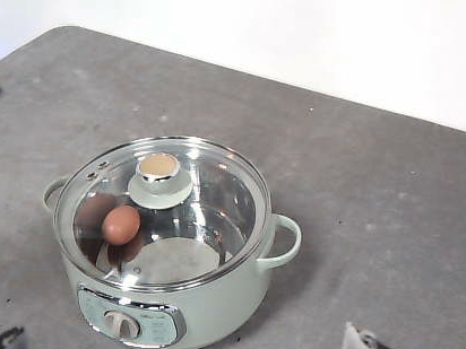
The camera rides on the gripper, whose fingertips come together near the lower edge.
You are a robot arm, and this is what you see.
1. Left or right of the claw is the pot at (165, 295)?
left
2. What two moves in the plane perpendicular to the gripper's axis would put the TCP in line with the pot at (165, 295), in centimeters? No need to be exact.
left 3 and down 15
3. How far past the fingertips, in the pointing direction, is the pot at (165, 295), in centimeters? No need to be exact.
32
